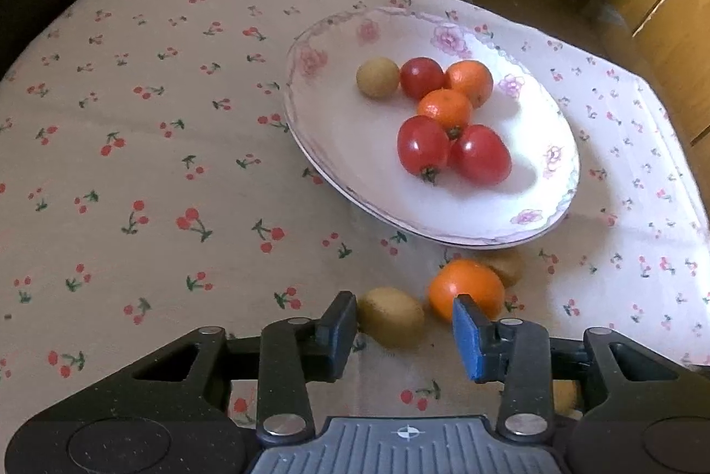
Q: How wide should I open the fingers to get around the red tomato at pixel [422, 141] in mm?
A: 29 millimeters
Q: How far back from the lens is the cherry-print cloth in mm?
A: 170 millimeters
